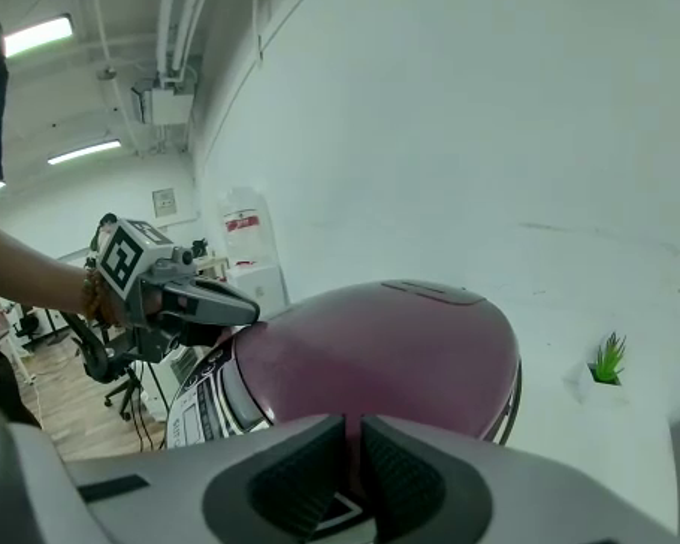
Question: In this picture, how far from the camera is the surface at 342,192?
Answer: ~808 millimetres

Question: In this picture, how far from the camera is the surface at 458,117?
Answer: ~436 millimetres

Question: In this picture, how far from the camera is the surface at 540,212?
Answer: ~346 millimetres

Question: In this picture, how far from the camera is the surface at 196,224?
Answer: ~4768 millimetres

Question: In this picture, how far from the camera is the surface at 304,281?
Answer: ~1208 millimetres

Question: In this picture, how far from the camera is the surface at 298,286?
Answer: ~1289 millimetres

